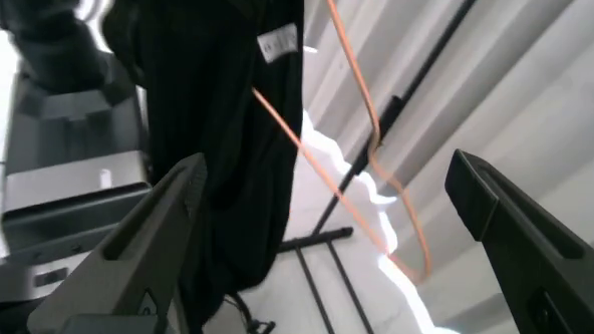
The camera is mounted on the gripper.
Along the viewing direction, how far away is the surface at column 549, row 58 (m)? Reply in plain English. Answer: From the viewpoint of this photo, the surface at column 549, row 58 is 0.876 m away.
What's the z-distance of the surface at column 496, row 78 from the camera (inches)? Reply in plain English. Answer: From the lens, the surface at column 496, row 78 is about 40.5 in away.
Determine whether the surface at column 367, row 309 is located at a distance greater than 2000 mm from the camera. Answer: nope
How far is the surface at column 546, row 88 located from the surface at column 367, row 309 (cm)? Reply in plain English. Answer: A straight line from the surface at column 546, row 88 to the surface at column 367, row 309 would be 90.9 cm long.
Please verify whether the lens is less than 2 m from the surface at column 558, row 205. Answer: yep
